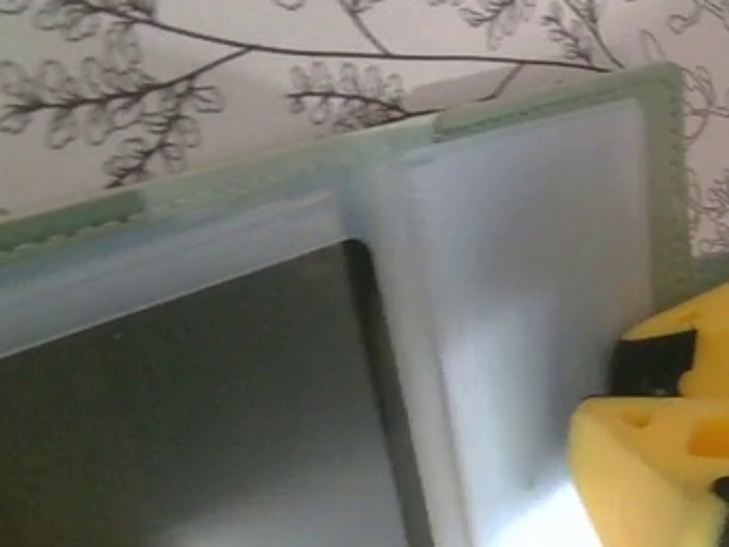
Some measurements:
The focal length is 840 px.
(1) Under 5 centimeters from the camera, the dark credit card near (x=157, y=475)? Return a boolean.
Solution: False
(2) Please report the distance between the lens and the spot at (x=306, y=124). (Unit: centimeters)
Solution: 11.5 centimeters.
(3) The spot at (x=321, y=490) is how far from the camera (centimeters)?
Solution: 11.8 centimeters.
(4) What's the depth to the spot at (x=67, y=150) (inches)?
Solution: 3.9 inches.
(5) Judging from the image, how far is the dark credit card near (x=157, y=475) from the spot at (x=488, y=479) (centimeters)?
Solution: 5.8 centimeters.
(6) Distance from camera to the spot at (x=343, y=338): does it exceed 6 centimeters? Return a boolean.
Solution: True
